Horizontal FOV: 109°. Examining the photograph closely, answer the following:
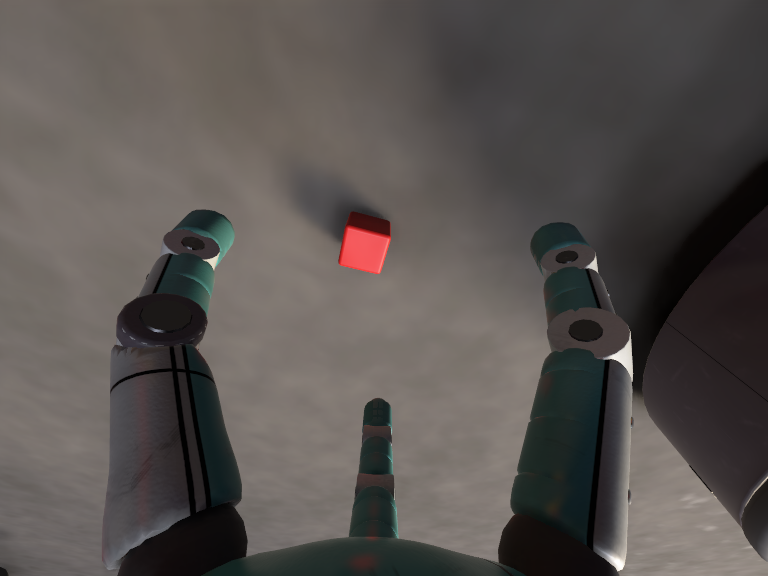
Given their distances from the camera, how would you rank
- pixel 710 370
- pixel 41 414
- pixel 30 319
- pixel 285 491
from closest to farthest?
pixel 710 370
pixel 30 319
pixel 41 414
pixel 285 491

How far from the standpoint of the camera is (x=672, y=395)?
0.819 ft

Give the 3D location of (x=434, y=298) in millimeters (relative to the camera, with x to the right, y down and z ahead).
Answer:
(51, 11, 276)

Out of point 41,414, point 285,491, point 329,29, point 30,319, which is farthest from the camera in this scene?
point 285,491

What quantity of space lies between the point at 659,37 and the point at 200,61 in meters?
0.283

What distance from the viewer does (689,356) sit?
225 millimetres

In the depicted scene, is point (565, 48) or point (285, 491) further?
point (285, 491)

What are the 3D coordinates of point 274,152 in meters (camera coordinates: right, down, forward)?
(-0.081, -0.100, 0.204)

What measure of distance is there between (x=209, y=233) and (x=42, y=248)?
0.307 m

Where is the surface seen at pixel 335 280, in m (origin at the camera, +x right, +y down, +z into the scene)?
(-0.047, -0.007, 0.266)

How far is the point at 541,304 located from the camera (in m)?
0.279

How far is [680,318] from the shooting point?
23.0 centimetres

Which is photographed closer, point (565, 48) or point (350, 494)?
point (565, 48)

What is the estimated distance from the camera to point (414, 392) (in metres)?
0.361

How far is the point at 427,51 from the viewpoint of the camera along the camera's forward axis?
0.563 ft

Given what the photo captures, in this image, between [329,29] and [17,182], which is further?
[17,182]

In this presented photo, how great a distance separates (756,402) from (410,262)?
0.255 metres

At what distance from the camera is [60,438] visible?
43.7 centimetres

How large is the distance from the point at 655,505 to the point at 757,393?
1.968ft

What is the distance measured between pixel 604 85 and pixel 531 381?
302mm

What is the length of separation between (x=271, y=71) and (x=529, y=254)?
0.241 metres

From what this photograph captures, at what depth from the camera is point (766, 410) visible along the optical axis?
0.179 meters

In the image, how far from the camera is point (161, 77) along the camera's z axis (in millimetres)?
180
